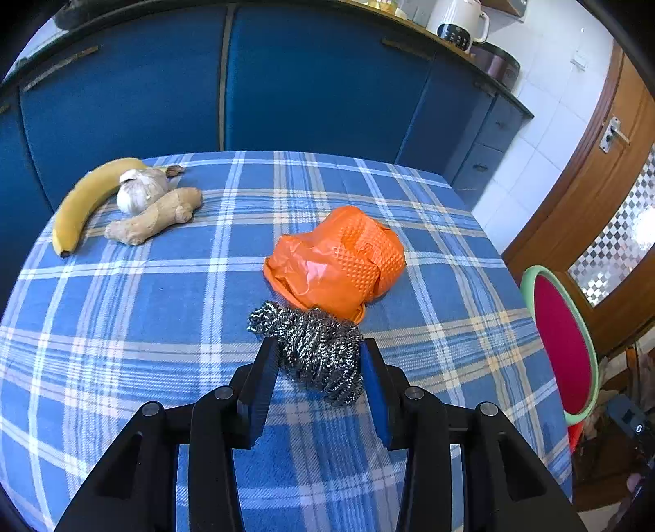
the point at (276, 403) distance to camera (metres): 0.124
the point at (204, 243) → the point at (398, 401) length (metres): 0.172
measured depth of the point at (398, 401) (metres): 0.074
proximity winner the point at (320, 307) vs the point at (225, 429): point at (225, 429)
